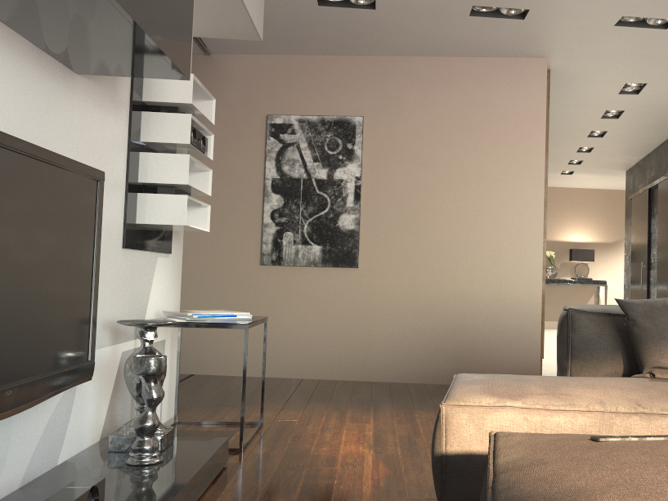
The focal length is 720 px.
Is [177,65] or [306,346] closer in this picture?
[177,65]

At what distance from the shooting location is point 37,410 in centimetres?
247

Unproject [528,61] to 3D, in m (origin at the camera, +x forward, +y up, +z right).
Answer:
(5.32, 1.44, 1.47)

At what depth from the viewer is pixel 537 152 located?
17.3 ft

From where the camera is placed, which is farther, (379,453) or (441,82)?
(441,82)

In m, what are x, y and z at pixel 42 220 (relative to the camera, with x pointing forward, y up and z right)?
(2.14, 0.08, -0.79)

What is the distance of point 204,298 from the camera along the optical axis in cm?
578

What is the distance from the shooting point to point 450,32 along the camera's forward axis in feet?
16.1

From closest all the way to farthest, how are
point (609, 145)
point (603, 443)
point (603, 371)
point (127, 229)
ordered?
1. point (603, 443)
2. point (603, 371)
3. point (127, 229)
4. point (609, 145)

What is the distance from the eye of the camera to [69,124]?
2627mm

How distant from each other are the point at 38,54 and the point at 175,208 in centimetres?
104

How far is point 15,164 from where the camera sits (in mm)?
1977

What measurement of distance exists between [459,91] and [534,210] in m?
1.08

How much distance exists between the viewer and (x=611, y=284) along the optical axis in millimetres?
12163

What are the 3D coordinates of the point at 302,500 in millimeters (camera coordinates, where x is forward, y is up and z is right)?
(2555, -870, -107)

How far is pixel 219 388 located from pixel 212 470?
2.32 metres

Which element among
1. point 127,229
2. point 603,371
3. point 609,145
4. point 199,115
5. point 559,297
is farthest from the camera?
point 559,297

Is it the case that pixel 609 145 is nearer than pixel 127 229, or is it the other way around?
pixel 127 229

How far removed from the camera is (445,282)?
5383mm

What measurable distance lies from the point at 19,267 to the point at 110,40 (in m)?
0.72

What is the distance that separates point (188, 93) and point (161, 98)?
0.12 metres

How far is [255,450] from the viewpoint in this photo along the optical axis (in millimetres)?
3289

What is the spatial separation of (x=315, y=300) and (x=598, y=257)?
8.15 metres
